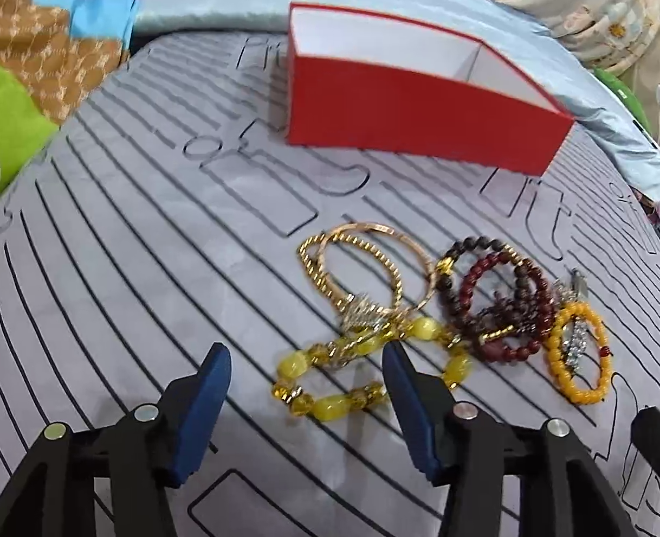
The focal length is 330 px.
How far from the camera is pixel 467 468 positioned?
5.6cm

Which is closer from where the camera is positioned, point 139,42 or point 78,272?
point 78,272

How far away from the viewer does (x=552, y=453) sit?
5.5 centimetres

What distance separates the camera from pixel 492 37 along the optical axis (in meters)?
0.477

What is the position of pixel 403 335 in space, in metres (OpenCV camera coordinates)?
(0.034, 0.031, 0.149)

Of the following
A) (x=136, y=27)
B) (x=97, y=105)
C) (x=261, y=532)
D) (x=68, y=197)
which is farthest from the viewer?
(x=136, y=27)

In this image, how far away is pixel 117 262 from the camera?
0.472ft

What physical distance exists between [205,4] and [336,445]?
1.634ft

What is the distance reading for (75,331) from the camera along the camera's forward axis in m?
0.120

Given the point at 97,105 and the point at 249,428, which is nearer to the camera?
the point at 249,428

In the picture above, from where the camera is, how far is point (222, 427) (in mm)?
116

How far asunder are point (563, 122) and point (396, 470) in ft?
0.879

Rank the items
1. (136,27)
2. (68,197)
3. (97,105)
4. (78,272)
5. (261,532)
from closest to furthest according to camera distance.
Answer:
1. (261,532)
2. (78,272)
3. (68,197)
4. (97,105)
5. (136,27)

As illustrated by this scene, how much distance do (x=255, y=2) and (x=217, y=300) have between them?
418 millimetres

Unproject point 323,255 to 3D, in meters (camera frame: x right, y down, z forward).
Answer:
(-0.003, -0.006, 0.167)

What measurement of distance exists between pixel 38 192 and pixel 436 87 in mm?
270

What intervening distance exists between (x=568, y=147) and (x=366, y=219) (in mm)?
326

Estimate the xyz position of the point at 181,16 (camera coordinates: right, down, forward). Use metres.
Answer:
(-0.185, -0.325, 0.307)

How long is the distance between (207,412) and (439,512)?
4.07 inches

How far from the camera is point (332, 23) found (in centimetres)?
28.2

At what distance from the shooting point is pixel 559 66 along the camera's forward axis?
21.75 inches

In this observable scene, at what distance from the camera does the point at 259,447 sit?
11.4 cm

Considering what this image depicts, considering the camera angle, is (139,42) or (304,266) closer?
(304,266)
